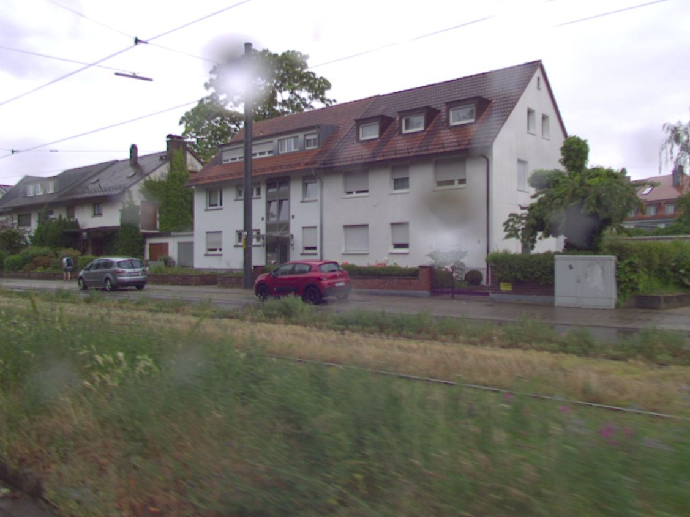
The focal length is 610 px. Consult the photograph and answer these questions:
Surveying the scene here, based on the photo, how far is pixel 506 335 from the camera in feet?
36.6

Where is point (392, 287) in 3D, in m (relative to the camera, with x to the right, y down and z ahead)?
(1.82, 1.10, 23.66)

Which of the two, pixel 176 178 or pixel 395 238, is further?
pixel 176 178

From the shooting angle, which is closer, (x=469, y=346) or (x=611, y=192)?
(x=469, y=346)

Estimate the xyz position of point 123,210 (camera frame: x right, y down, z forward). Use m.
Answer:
(-16.74, -3.50, 46.25)

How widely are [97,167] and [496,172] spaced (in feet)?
150

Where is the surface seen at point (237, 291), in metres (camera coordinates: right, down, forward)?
(-5.22, 1.56, 29.66)

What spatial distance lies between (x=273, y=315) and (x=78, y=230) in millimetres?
40258

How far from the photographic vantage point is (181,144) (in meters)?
49.6

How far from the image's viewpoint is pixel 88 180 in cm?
5554

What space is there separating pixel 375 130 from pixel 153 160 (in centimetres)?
2678

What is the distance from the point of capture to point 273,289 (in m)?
22.4

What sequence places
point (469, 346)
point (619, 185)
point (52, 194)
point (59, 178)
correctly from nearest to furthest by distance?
1. point (469, 346)
2. point (619, 185)
3. point (52, 194)
4. point (59, 178)

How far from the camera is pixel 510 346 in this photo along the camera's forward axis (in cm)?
1070

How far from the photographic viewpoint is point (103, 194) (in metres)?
47.9

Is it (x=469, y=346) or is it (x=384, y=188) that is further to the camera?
(x=384, y=188)

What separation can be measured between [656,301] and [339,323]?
9.89m

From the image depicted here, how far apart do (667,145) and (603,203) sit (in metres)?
23.0

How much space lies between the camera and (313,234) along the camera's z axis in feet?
110

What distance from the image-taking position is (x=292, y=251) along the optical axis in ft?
113

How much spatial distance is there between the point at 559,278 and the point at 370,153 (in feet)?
47.8

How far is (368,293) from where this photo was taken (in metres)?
24.4

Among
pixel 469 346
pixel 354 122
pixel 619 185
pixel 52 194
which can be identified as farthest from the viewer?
pixel 52 194
